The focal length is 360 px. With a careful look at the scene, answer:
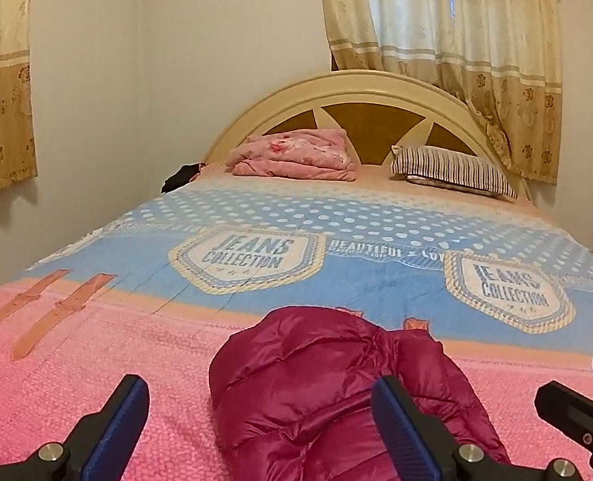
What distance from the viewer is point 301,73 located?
6.165 ft

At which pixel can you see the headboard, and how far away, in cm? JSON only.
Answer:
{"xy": [371, 94], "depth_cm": 179.5}

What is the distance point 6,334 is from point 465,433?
24.43 inches

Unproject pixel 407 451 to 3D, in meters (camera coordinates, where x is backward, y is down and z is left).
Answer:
(-0.080, 0.055, -0.031)

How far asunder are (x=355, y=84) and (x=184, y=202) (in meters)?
1.200

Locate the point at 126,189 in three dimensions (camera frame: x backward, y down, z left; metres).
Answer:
(-2.088, -0.353, 1.075)

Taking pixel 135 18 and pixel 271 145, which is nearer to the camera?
pixel 271 145

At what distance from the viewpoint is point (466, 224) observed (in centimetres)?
104.9

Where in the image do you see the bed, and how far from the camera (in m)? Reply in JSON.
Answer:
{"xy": [23, 407], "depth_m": 0.290}

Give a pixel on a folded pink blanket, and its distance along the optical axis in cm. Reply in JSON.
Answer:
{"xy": [295, 153], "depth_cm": 155.4}

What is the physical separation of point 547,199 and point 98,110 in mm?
2674

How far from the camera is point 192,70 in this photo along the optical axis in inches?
77.85

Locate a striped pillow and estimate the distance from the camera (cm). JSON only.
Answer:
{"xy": [452, 168], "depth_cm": 155.7}

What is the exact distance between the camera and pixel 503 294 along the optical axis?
636mm

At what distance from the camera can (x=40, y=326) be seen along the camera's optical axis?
1.440 feet

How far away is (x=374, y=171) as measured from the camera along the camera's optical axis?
1.765 m

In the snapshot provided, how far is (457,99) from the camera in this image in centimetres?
170.1

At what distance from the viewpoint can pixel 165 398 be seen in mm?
346

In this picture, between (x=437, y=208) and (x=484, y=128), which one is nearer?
(x=437, y=208)

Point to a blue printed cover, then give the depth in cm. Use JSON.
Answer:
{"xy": [255, 256], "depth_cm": 72.9}

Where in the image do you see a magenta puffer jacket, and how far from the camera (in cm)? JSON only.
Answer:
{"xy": [342, 434], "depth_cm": 23.6}

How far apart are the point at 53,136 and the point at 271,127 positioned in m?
1.179

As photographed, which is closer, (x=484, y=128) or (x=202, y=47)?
(x=484, y=128)
